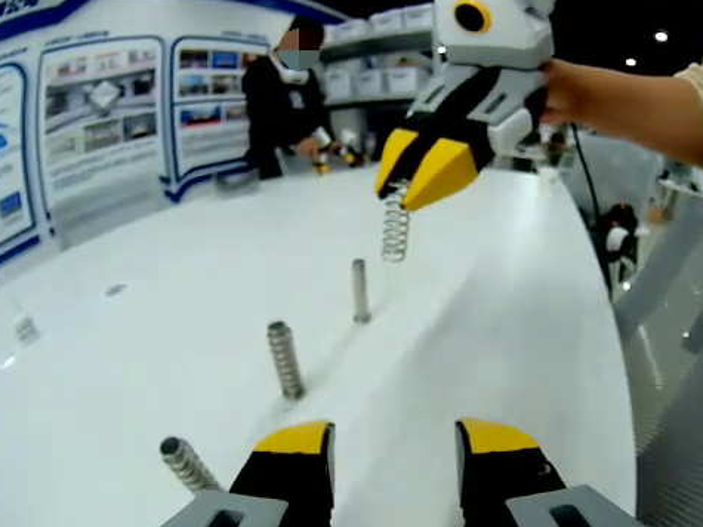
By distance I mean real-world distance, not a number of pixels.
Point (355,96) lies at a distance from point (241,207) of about 2055 millimetres.
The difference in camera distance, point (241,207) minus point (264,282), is 429 millimetres.
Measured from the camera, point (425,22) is 1819 millimetres away.
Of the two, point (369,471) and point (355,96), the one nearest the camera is point (369,471).
